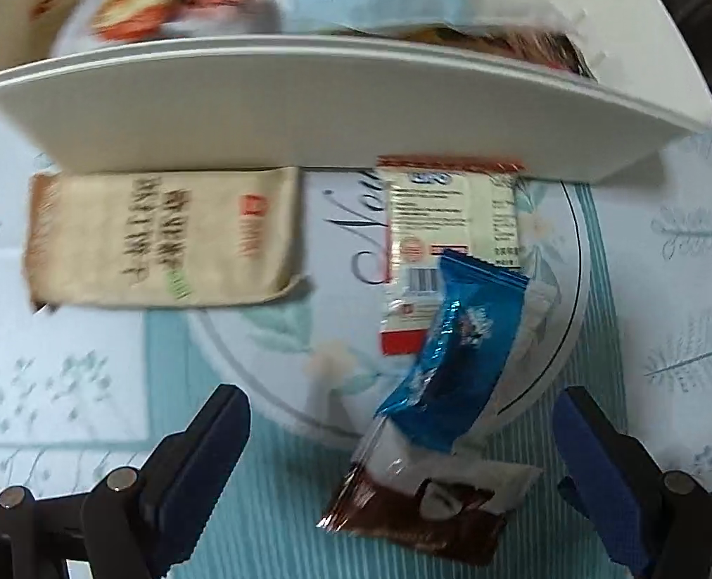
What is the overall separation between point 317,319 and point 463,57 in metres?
0.114

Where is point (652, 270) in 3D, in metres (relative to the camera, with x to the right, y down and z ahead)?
(0.176, -0.010, 0.215)

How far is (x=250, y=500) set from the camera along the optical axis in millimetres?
157

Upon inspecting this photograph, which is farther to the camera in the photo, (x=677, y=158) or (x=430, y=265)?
(x=677, y=158)

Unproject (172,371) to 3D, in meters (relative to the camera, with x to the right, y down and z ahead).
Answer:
(-0.075, 0.033, 0.163)

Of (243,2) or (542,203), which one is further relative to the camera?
(542,203)

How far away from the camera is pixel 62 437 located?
0.485 ft

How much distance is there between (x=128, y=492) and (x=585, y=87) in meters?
0.170

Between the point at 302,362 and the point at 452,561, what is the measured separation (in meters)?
0.109

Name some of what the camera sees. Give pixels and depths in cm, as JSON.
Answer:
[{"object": "bin", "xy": [328, 108], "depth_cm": 13.5}]

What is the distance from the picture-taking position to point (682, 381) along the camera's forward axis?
204mm

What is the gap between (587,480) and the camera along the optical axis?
0.262 ft

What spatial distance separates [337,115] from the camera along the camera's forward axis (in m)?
0.141

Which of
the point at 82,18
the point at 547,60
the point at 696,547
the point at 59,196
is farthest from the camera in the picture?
the point at 547,60

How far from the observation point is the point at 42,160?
16.9cm

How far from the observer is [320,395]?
17.1 centimetres

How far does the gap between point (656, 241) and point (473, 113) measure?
16.8cm

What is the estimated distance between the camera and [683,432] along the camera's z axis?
0.196 metres
